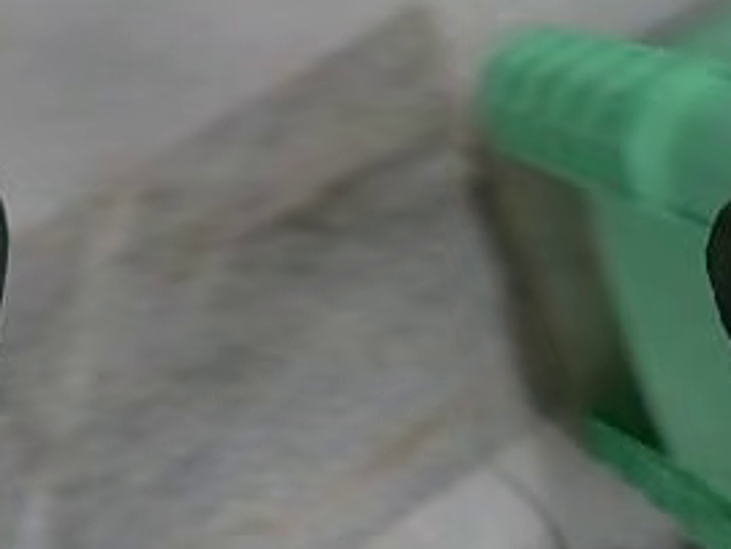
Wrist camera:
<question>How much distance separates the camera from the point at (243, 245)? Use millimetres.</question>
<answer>673 millimetres or so.</answer>
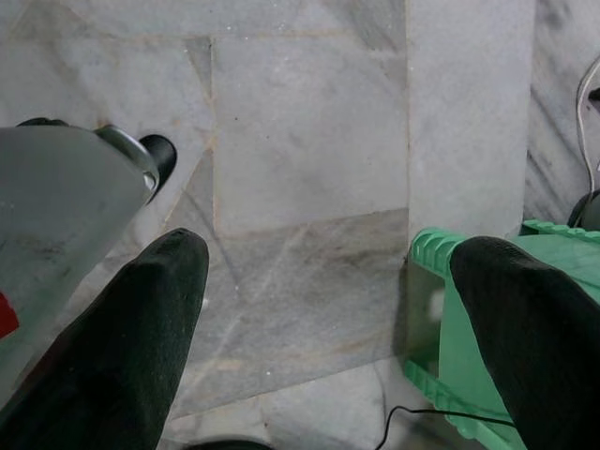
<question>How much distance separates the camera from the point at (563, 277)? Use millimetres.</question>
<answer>73 millimetres or so.</answer>
